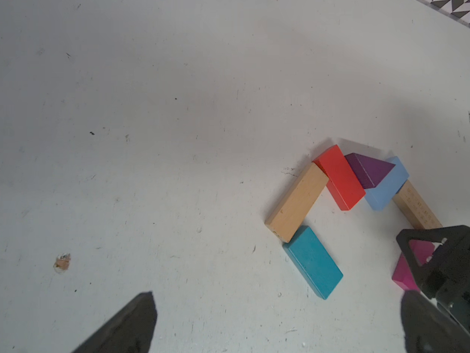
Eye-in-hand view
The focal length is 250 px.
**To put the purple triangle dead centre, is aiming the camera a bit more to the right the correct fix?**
yes

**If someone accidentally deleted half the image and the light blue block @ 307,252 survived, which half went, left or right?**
left

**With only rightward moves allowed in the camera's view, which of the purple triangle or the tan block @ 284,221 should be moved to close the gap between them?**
the tan block

